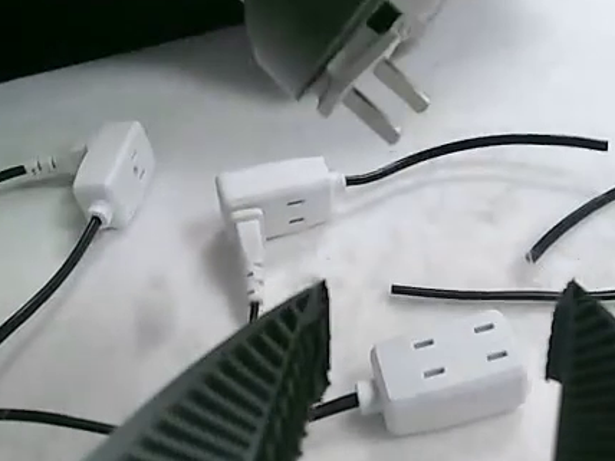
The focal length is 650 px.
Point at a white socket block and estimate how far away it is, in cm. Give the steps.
Pixel: (449, 368)
Edges: (358, 401), (518, 355)
Apparent span = sqrt((518 - 358)**2 + (401 - 355)**2) = 166 px
True span ~ 5.2 cm
Distance = focal length * true span / apparent span = 650 * 5.2 / 166 = 20.4 cm
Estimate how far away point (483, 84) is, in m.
0.318
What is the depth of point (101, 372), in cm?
22.5
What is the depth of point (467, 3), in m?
0.367
